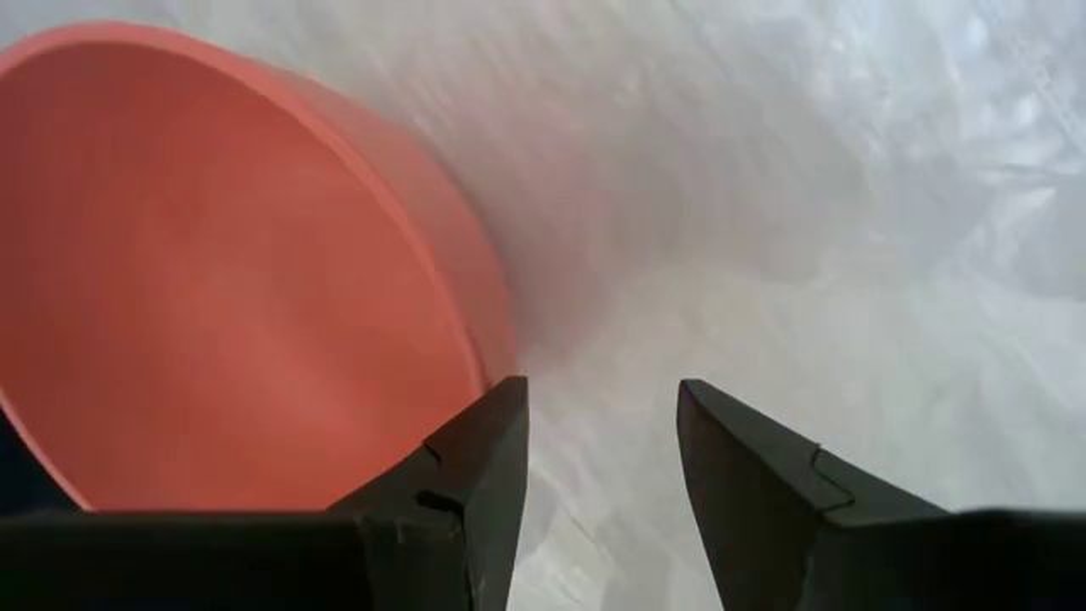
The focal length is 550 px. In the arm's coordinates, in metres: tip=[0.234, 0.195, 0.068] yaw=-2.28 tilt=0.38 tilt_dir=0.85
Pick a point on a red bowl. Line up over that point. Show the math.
Red bowl: pixel (258, 328)
Going straight down, the gripper lands at: (663, 301)
Gap right in the image ≈ -0.132 m
Gap up in the image ≈ -0.017 m
Image right, in the arm's axes = (cos(yaw), sin(yaw)) = (cos(-2.28), sin(-2.28)) = (-0.651, -0.759)
Image up, in the arm's axes = (-sin(yaw), cos(yaw)) = (0.759, -0.651)
Move = gap right × image right + gap up × image up = -0.132 × (-0.651, -0.759) + (-0.017) × (0.759, -0.651) = (0.073, 0.111) m
Target = tip + move = (0.234, 0.195) + (0.073, 0.111) = (0.307, 0.306) m
Distance to move = √(0.073² + 0.111²) = 0.133 m
Lined up before the move (within 0.02 m)? 0.133 ≥ 0.02, so no
